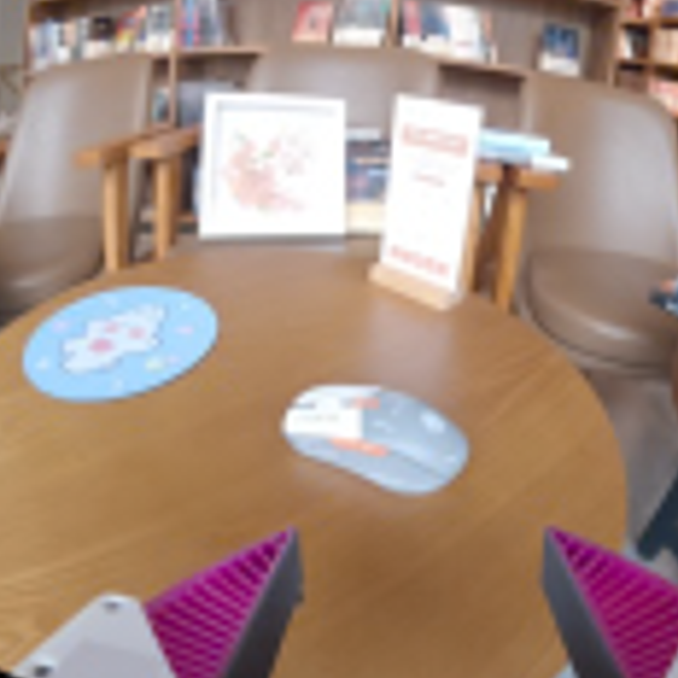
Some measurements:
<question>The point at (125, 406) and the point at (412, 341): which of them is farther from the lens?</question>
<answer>point at (412, 341)</answer>
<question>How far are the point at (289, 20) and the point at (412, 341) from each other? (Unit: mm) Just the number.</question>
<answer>2016</answer>
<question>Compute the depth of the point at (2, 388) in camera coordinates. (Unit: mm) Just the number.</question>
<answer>385</answer>
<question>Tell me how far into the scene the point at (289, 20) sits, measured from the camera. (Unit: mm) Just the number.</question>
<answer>1913</answer>
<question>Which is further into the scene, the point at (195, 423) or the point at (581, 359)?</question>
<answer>point at (581, 359)</answer>
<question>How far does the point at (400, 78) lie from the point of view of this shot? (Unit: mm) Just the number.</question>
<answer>1046</answer>
